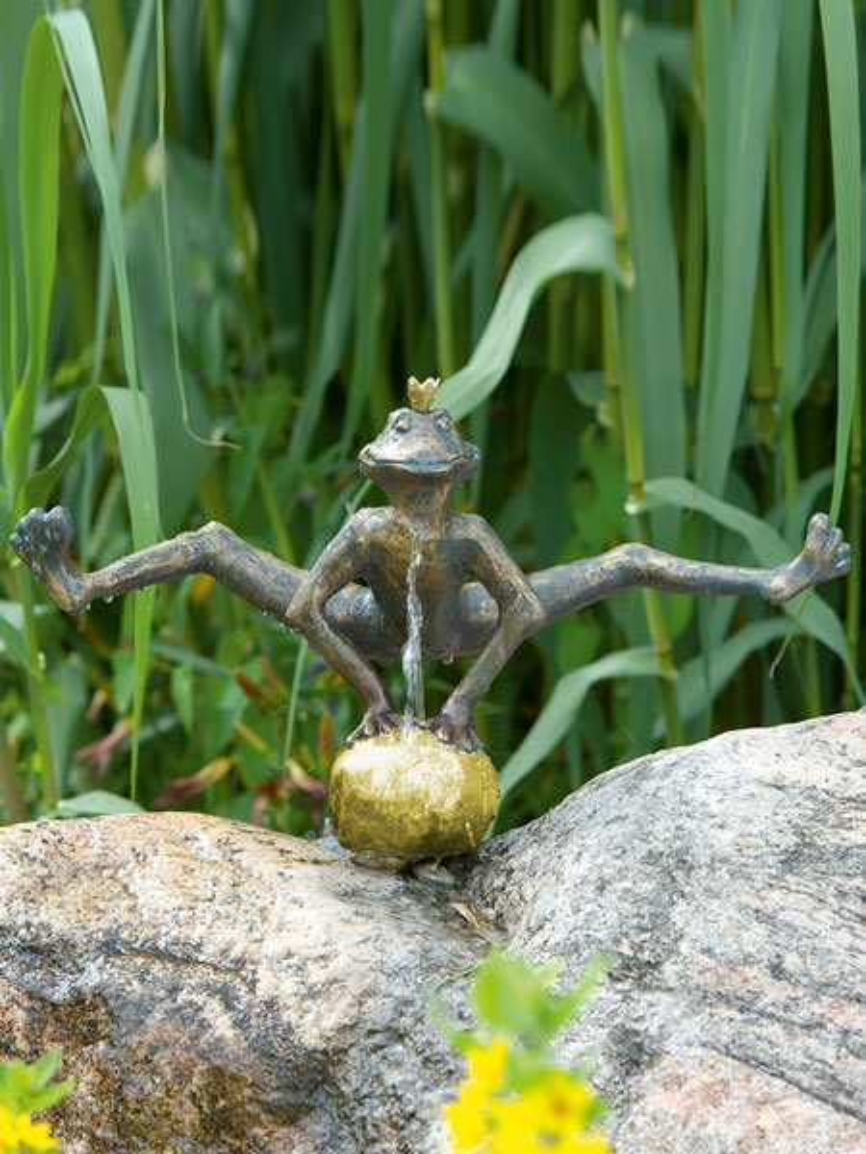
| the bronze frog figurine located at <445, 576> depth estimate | 40.1 inches |
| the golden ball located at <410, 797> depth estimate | 39.3 inches |
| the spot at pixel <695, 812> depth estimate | 37.5 inches |
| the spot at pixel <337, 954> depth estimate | 36.2 inches |
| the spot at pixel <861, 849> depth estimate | 36.5 inches |
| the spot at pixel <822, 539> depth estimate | 40.3 inches |
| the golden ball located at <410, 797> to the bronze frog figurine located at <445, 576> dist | 3.8 inches |
